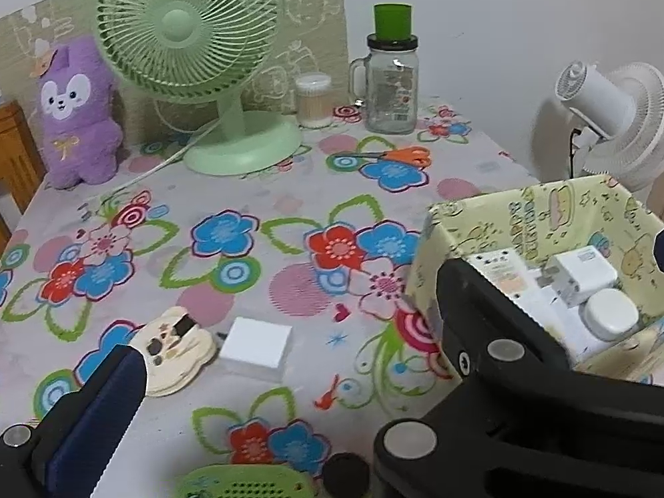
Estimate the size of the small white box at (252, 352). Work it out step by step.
True size ~ 4.2 cm
Opposite edges: (248, 376), (259, 321)
Apparent size = sqrt((259 - 248)**2 + (376 - 321)**2) = 56 px
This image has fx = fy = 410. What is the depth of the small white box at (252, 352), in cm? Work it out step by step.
Distance = focal length * true size / apparent size = 410 * 4.2 / 56 = 30.8 cm
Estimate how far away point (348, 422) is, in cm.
25.7
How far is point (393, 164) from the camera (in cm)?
51.0
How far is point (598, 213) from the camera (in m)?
0.31
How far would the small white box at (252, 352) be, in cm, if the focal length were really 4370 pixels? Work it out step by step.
Distance = focal length * true size / apparent size = 4370 * 4.2 / 56 = 327.8 cm
